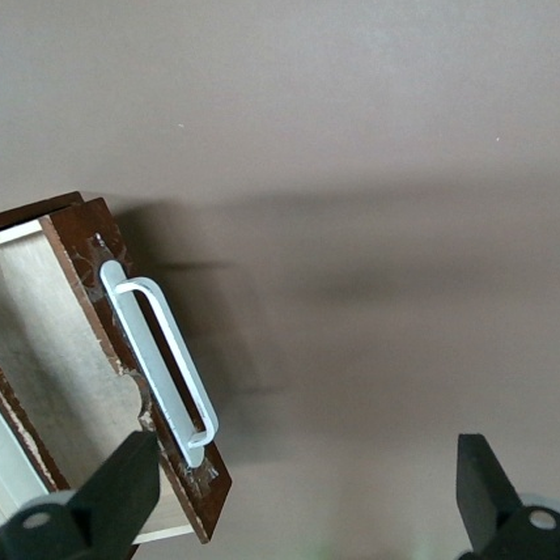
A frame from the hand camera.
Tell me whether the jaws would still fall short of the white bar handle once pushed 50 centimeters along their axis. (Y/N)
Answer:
N.
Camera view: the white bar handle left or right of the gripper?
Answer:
Left, I think.
